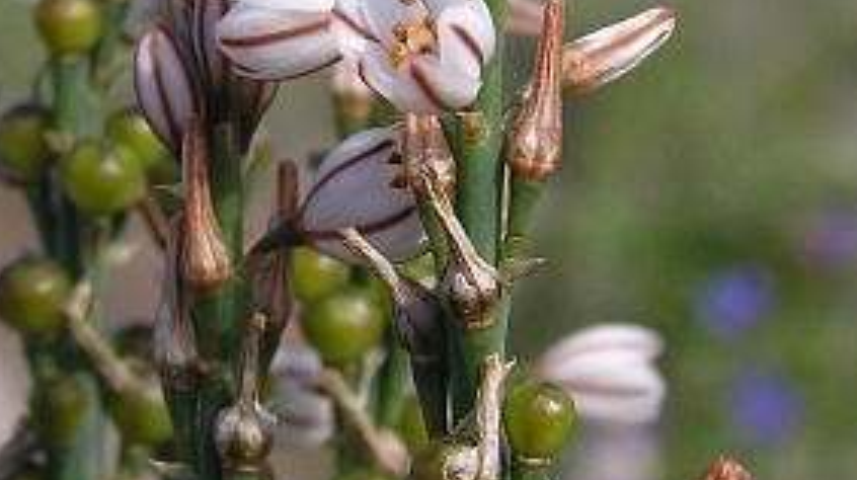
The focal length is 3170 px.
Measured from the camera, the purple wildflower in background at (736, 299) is 816 mm away.
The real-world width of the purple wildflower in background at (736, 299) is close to 17 mm.
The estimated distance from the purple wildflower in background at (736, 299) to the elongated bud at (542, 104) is 648 mm.
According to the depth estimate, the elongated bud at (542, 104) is 177 mm from the camera.
